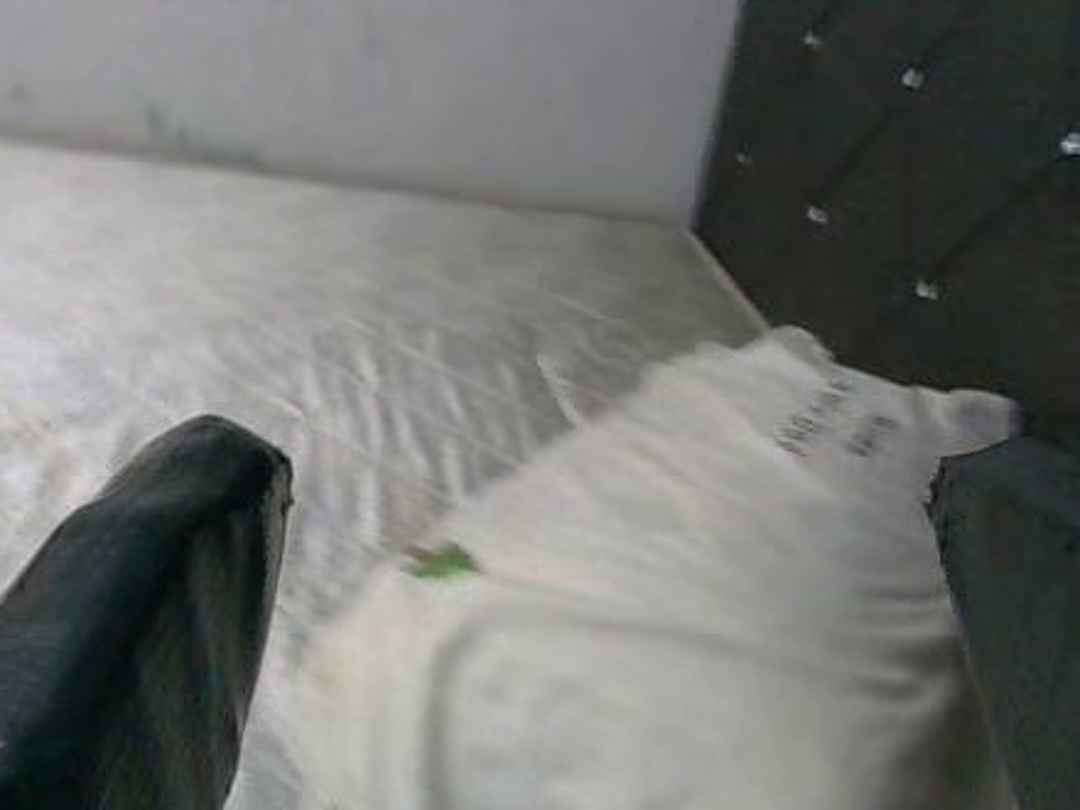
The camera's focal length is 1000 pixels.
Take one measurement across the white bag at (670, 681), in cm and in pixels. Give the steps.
Physical size: about 31.0 cm
Edge pixels: (360, 599), (932, 751)
Size in the image = sqrt((932 - 360)^2 + (751 - 599)^2) = 592 px
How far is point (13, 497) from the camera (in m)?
0.73
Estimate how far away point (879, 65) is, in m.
1.06
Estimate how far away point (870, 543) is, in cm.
59.6
